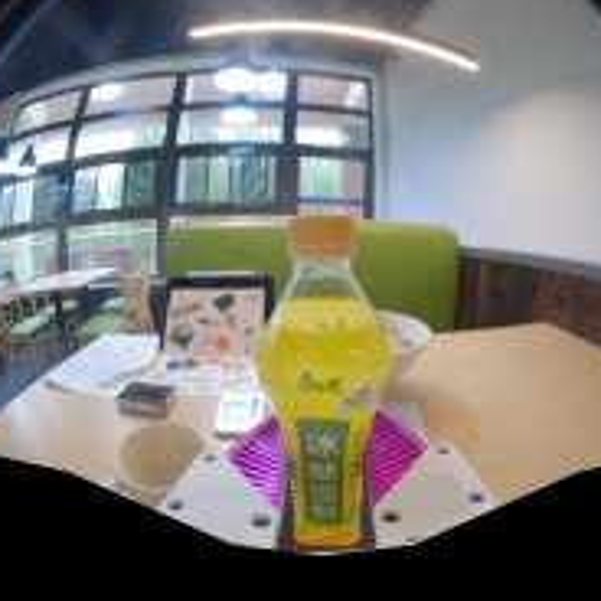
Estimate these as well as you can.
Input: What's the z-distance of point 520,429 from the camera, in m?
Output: about 0.264 metres
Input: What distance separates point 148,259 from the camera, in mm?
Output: about 2814 millimetres
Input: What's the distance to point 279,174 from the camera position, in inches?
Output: about 115.2 inches
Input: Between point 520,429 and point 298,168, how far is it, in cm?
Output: about 315.6 centimetres
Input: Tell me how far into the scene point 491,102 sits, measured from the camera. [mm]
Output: about 1014 millimetres
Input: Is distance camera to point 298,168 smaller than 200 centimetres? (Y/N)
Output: N
